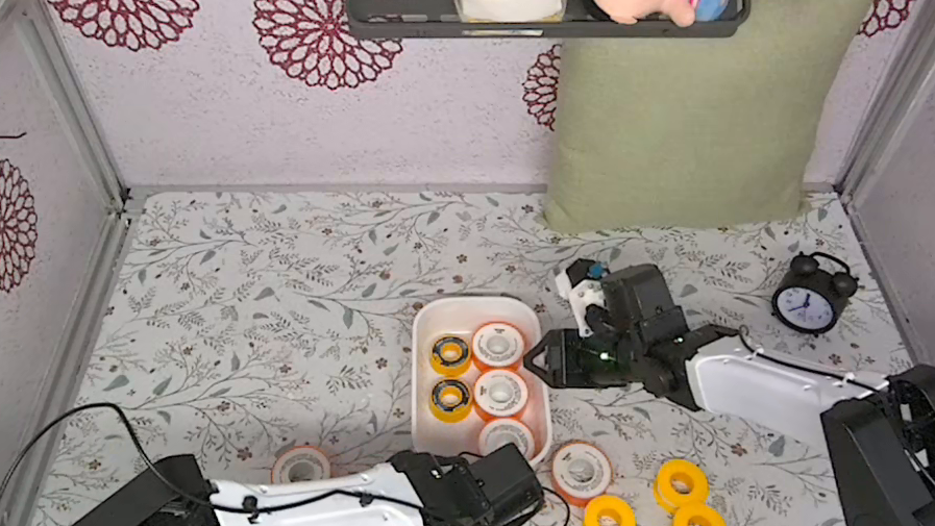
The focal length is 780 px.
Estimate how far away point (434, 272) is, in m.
1.14
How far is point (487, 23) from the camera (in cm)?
91.5
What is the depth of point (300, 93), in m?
1.15
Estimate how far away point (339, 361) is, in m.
1.05
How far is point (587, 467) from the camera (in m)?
0.93
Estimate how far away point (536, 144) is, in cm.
122.6
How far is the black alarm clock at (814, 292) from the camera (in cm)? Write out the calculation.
Edges: (791, 326), (836, 257)
Physical size ~ 11.0 cm
Apparent size = sqrt((836 - 791)**2 + (326 - 257)**2) = 82 px
Depth = focal length * physical size / apparent size = 780 * 11.0 / 82 = 104.6 cm
